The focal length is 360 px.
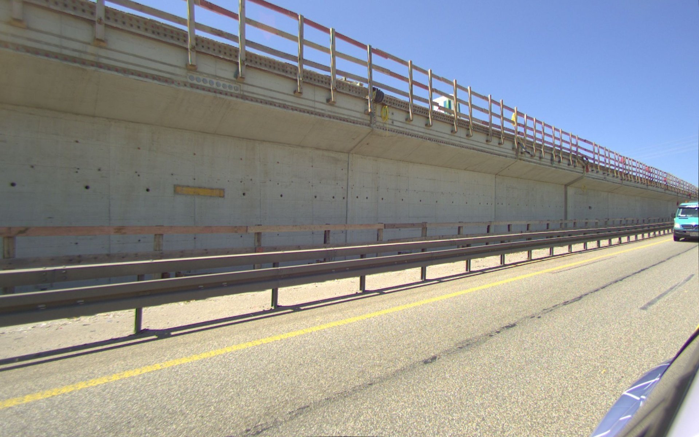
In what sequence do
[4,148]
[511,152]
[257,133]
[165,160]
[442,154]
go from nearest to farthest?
1. [4,148]
2. [165,160]
3. [257,133]
4. [442,154]
5. [511,152]

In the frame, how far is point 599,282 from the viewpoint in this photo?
8.07 m

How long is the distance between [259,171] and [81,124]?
13.1ft

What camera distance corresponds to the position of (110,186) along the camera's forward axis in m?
7.70

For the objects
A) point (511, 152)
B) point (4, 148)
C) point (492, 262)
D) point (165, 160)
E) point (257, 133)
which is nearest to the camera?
point (4, 148)

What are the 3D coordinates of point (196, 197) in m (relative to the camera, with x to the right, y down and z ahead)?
(-3.64, -0.38, 8.83)

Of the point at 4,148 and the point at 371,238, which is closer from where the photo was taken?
the point at 4,148

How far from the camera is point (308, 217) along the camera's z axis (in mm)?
10979

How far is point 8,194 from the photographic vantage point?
666cm

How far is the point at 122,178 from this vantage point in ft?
25.7

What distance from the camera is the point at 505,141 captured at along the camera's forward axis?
16861 mm

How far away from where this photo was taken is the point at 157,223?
8.28 m

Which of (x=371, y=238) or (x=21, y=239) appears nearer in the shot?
(x=21, y=239)

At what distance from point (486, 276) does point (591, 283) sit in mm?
2156

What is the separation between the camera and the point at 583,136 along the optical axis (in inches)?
927

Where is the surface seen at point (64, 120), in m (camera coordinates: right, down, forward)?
(-5.57, -1.79, 7.19)

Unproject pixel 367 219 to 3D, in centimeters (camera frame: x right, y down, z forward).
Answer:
(78, 17, 1253)

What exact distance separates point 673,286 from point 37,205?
1295cm

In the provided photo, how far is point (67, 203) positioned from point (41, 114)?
1.70m

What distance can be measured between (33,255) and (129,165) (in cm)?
238

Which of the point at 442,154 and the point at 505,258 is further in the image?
the point at 442,154

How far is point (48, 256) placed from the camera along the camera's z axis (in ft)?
23.0

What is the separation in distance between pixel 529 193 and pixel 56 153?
21.5 metres
